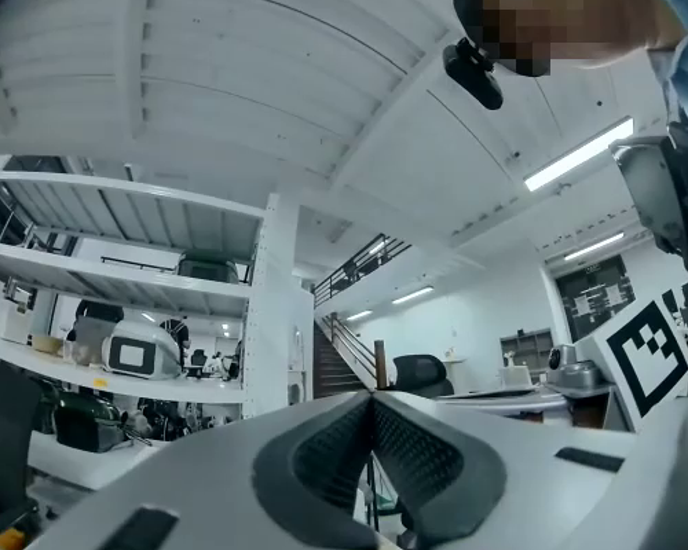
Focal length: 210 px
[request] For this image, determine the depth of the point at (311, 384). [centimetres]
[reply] 294.9 cm from the camera.
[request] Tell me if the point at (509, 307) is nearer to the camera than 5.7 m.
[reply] yes
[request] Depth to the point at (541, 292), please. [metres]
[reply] I'd estimate 2.482 m.
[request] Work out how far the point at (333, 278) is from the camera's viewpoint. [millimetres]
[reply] I'd say 6511 mm.
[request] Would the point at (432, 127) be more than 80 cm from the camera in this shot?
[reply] yes
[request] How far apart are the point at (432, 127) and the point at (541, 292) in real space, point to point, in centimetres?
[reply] roughly 304.2 cm
